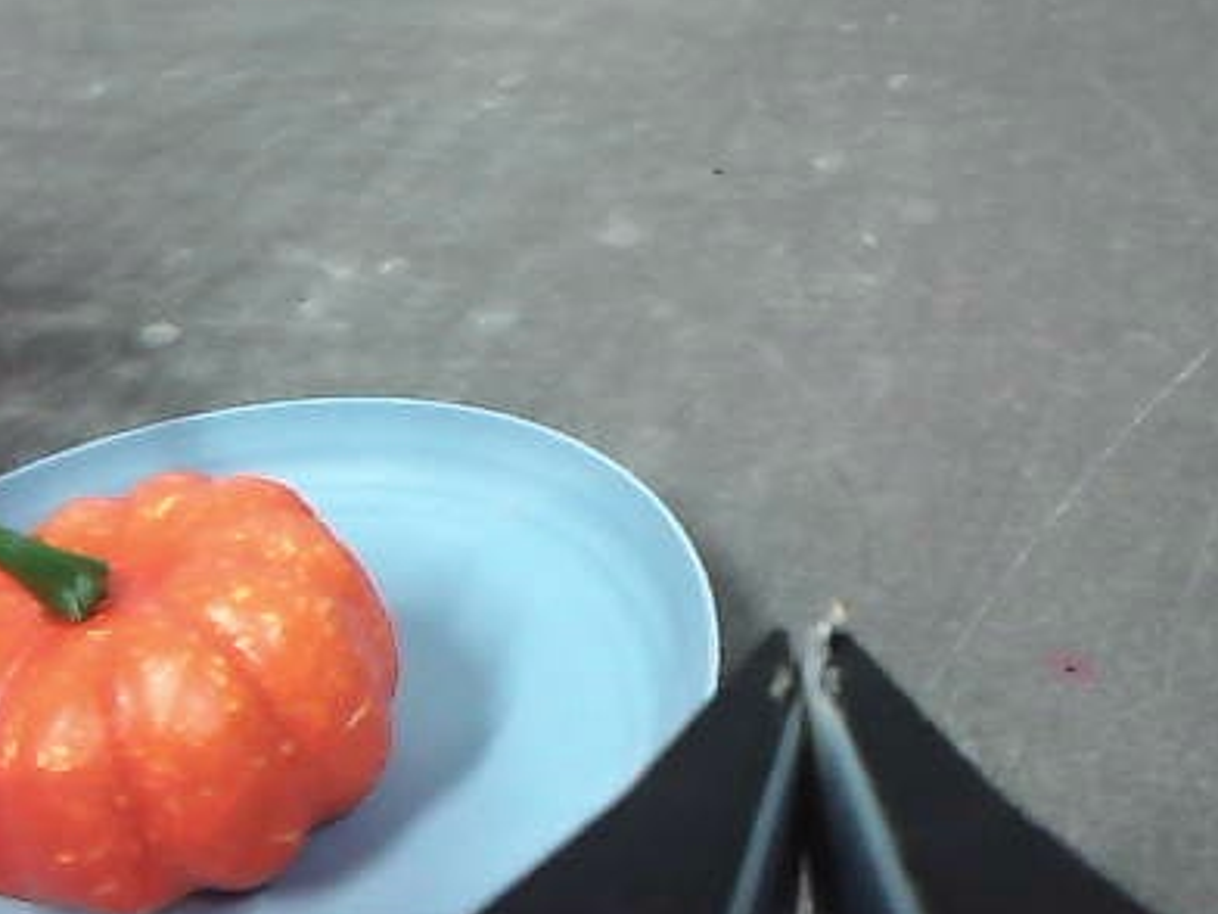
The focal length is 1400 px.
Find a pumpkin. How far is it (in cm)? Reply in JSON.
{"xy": [150, 685], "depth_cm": 22.8}
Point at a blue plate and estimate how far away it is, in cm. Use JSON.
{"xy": [545, 592], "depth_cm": 31.8}
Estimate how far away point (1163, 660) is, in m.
0.298
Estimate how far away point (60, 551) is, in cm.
23.9
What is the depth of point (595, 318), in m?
0.428
